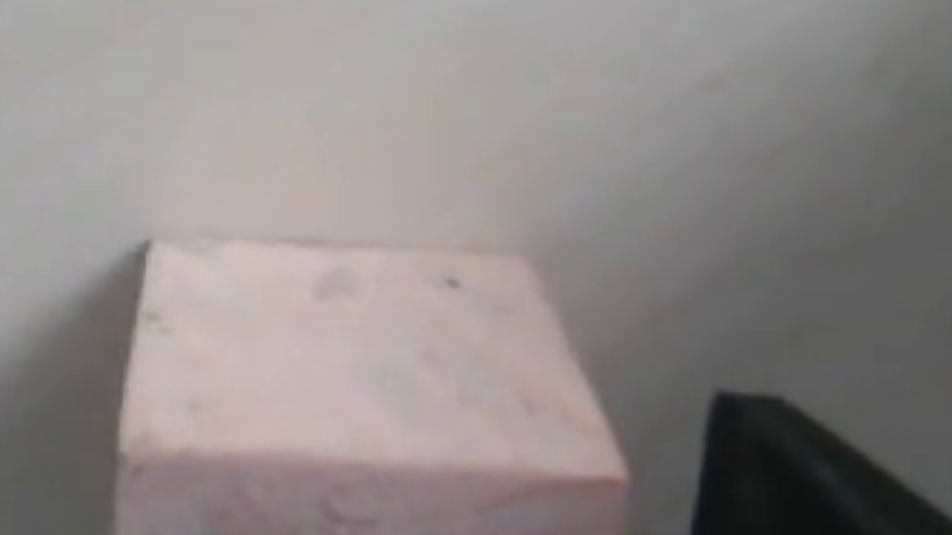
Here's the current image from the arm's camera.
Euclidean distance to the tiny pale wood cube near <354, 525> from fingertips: 0.8 in.
